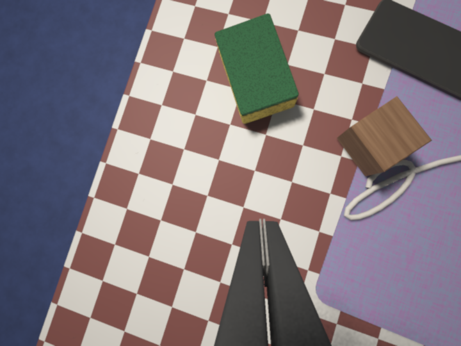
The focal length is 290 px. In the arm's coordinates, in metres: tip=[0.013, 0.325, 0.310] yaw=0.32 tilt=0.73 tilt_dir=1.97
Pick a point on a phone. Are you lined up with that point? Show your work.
Phone: at (414, 45)
Spot straight below the gripper: (259, 211)
Offset right in the picture ≈ 0.177 m
Offset up in the picture ≈ 0.194 m
Picture right, in the arm's axes = (cos(yaw), sin(yaw)) = (cos(0.32), sin(0.32)) = (0.949, 0.315)
Picture up, in the arm's axes = (-sin(yaw), cos(yaw)) = (-0.315, 0.949)
Move = offset right × picture right + offset up × picture up = 0.177 × (0.949, 0.315) + 0.194 × (-0.315, 0.949) = (0.107, 0.240) m
New position = tip + move = (0.013, 0.325) + (0.107, 0.240) = (0.120, 0.565) m
Length of the move = √(0.107² + 0.240²) = 0.263 m
Lined up (within 0.02 m)? 0.263 ≥ 0.02, so no
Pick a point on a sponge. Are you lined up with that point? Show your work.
Sponge: at (257, 68)
Spot straight below the gripper: (259, 211)
Offset right in the picture ≈ -0.004 m
Offset up in the picture ≈ 0.158 m
Picture right, in the arm's axes = (cos(yaw), sin(yaw)) = (cos(0.32), sin(0.32)) = (0.949, 0.315)
Picture up, in the arm's axes = (-sin(yaw), cos(yaw)) = (-0.315, 0.949)
Move = offset right × picture right + offset up × picture up = -0.004 × (0.949, 0.315) + 0.158 × (-0.315, 0.949) = (-0.054, 0.149) m
New position = tip + move = (0.013, 0.325) + (-0.054, 0.149) = (-0.041, 0.474) m
Length of the move = √((-0.054)² + 0.149²) = 0.158 m
Lined up (within 0.02 m)? 0.158 ≥ 0.02, so no
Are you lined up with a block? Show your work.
Block: at (383, 138)
Spot straight below the gripper: (259, 211)
Offset right in the picture ≈ 0.120 m
Offset up in the picture ≈ 0.075 m
Picture right, in the arm's axes = (cos(yaw), sin(yaw)) = (cos(0.32), sin(0.32)) = (0.949, 0.315)
Picture up, in the arm's axes = (-sin(yaw), cos(yaw)) = (-0.315, 0.949)
Move = offset right × picture right + offset up × picture up = 0.120 × (0.949, 0.315) + 0.075 × (-0.315, 0.949) = (0.090, 0.109) m
New position = tip + move = (0.013, 0.325) + (0.090, 0.109) = (0.103, 0.434) m
Length of the move = √(0.090² + 0.109²) = 0.141 m
Lined up (within 0.02 m)? 0.141 ≥ 0.02, so no
